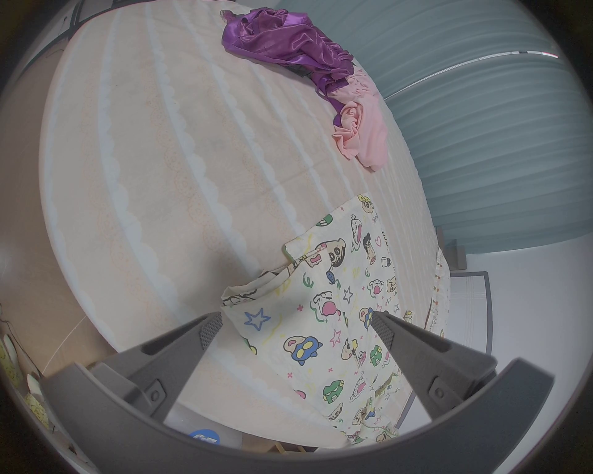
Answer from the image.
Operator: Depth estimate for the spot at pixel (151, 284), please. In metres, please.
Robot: Depth: 0.100 m.
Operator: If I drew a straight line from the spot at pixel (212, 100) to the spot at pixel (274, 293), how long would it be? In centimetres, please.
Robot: ~23.7 cm
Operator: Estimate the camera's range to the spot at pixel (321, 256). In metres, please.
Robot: 0.189 m or so.
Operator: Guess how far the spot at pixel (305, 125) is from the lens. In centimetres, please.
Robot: That's 24.1 cm.
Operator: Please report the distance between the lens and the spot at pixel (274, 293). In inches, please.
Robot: Roughly 5.4 in.
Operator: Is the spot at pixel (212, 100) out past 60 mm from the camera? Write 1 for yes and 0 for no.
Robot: 1
